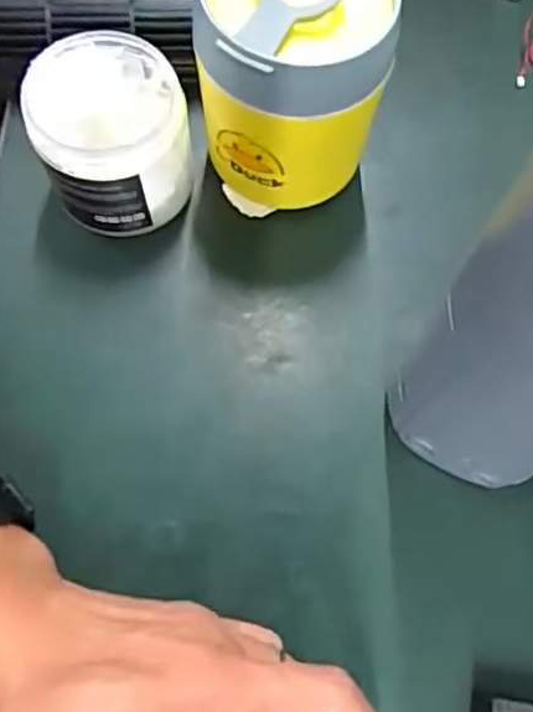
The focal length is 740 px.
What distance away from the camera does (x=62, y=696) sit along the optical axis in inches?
9.85

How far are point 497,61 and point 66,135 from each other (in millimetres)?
282

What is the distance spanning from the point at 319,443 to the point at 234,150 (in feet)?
0.49

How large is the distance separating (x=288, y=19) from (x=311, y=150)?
6.6cm

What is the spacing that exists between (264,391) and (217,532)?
2.70 inches

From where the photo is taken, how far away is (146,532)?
362mm

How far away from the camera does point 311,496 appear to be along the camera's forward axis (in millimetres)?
365

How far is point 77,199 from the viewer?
0.37 meters

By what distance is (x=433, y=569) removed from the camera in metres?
0.36

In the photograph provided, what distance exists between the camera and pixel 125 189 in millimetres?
358

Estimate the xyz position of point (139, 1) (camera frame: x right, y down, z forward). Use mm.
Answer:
(-73, -202, 405)

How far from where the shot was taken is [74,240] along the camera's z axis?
0.40 m

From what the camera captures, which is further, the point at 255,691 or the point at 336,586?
the point at 336,586

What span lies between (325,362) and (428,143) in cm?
16.0

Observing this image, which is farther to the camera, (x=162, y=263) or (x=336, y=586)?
(x=162, y=263)

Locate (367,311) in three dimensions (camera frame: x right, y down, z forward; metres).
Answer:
(0.052, -0.024, 0.378)

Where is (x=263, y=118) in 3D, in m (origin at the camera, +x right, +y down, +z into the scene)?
(-0.001, -0.106, 0.319)

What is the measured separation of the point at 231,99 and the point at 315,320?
0.12 m

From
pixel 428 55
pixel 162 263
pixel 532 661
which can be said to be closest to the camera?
pixel 532 661

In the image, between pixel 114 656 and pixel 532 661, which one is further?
pixel 532 661

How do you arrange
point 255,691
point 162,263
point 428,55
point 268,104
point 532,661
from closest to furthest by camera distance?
point 255,691 < point 268,104 < point 532,661 < point 162,263 < point 428,55

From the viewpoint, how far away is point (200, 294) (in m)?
0.40

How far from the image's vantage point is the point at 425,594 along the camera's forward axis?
0.36 metres
